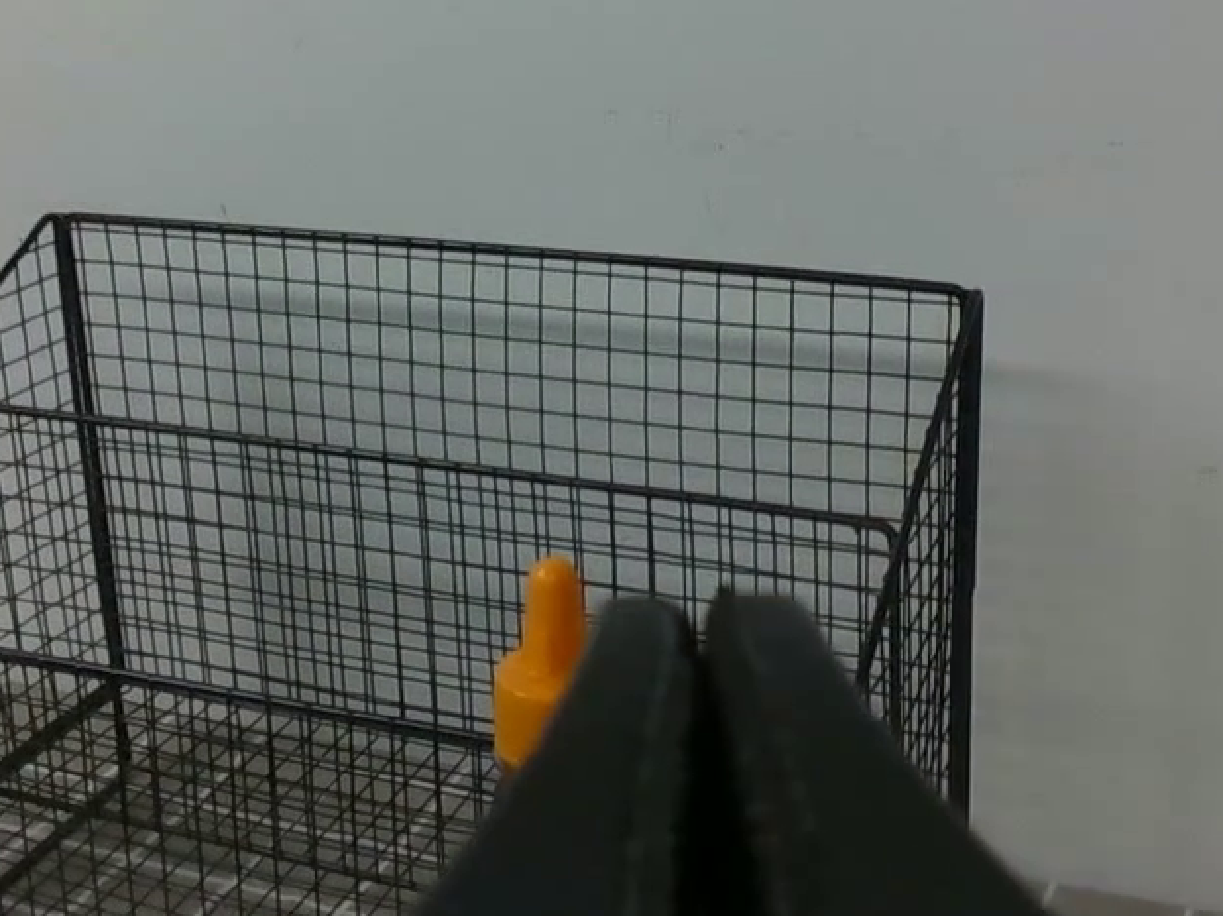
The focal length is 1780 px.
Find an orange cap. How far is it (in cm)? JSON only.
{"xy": [520, 679], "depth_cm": 40.5}
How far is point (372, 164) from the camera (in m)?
0.713
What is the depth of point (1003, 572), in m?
0.654
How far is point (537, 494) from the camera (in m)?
0.716
